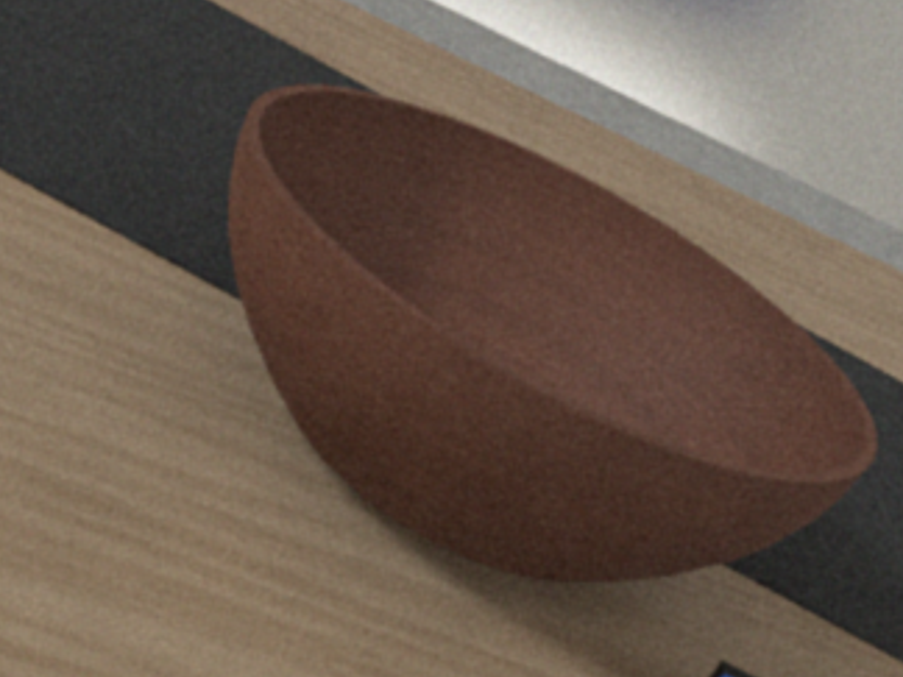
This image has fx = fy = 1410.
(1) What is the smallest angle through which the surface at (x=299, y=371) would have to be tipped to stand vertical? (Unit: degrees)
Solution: 33
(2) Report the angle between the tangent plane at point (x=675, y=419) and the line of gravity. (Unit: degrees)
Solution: 38
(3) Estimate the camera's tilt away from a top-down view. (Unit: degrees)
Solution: 69
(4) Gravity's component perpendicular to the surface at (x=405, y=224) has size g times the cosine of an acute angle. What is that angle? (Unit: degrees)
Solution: 58
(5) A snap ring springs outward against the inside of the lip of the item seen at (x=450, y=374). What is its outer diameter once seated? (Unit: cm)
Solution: 13.3
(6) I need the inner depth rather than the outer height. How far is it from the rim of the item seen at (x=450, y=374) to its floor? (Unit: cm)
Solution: 4.4
